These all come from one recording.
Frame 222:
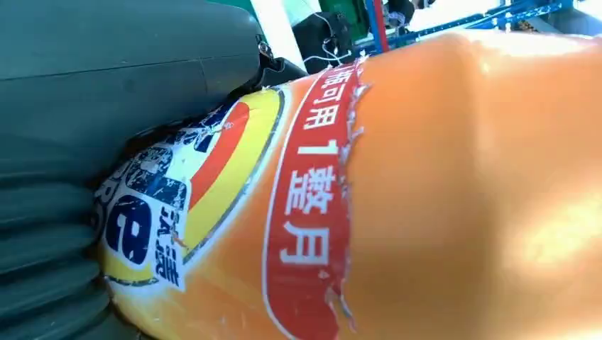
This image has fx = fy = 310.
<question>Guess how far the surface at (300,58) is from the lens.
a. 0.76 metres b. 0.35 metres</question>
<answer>a.</answer>
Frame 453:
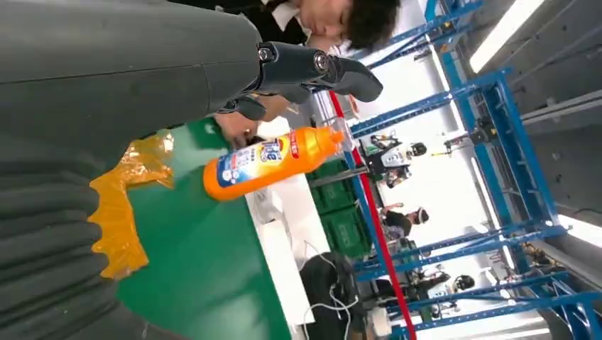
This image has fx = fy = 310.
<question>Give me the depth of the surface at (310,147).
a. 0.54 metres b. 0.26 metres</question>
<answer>a.</answer>
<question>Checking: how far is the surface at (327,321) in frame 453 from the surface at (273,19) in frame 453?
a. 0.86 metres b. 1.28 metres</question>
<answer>a.</answer>
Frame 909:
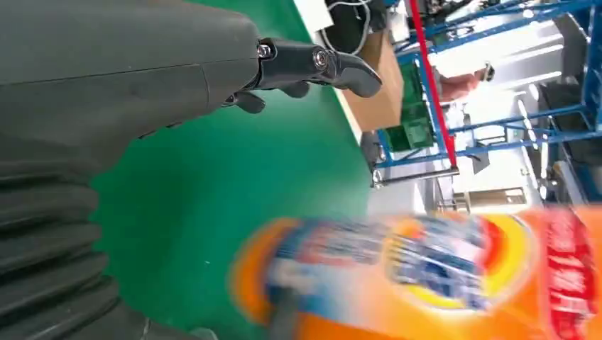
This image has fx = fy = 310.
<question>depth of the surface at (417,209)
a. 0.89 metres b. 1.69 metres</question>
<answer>b.</answer>
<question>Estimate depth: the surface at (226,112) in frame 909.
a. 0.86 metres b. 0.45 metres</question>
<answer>b.</answer>
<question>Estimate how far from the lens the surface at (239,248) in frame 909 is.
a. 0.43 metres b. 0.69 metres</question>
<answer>a.</answer>
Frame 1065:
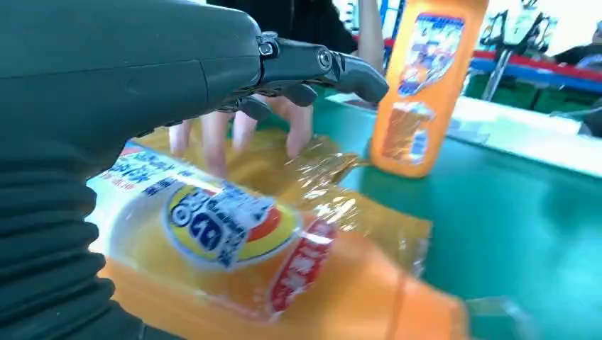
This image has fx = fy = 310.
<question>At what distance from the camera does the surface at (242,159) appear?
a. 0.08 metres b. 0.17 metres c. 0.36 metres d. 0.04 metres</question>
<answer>c.</answer>
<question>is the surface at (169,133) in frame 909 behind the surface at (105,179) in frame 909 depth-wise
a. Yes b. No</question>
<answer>a.</answer>
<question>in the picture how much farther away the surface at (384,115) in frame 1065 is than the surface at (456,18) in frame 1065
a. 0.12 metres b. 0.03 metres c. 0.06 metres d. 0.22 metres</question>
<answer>c.</answer>
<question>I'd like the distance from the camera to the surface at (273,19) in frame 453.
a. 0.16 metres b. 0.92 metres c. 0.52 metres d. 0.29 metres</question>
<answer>b.</answer>
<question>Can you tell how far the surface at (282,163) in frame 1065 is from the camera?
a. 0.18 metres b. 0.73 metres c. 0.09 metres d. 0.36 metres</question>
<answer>d.</answer>
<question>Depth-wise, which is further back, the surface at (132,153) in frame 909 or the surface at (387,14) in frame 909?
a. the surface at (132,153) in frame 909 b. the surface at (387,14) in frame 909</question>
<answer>b.</answer>
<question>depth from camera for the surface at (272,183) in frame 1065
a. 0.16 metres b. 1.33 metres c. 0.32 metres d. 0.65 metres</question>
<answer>c.</answer>
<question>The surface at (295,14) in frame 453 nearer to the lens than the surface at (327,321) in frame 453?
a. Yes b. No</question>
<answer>b.</answer>
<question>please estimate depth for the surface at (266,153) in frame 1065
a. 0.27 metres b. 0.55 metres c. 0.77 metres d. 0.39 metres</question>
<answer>d.</answer>
